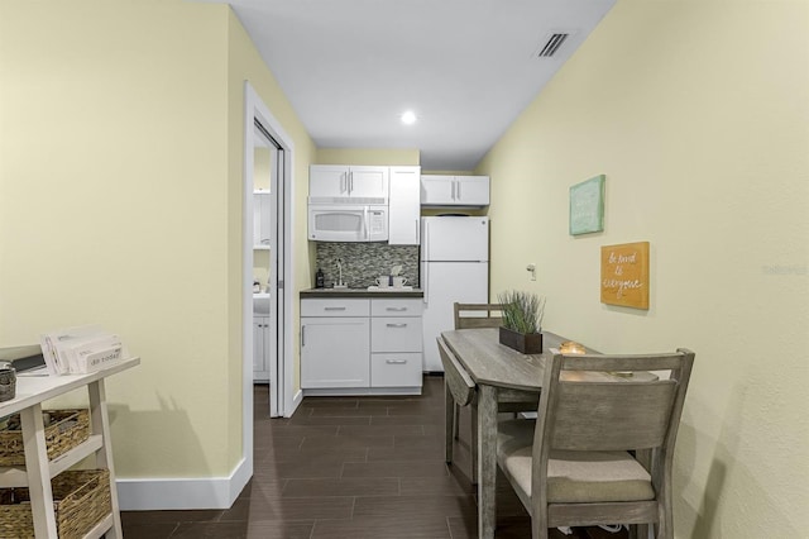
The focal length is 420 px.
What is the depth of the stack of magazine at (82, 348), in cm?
147.5
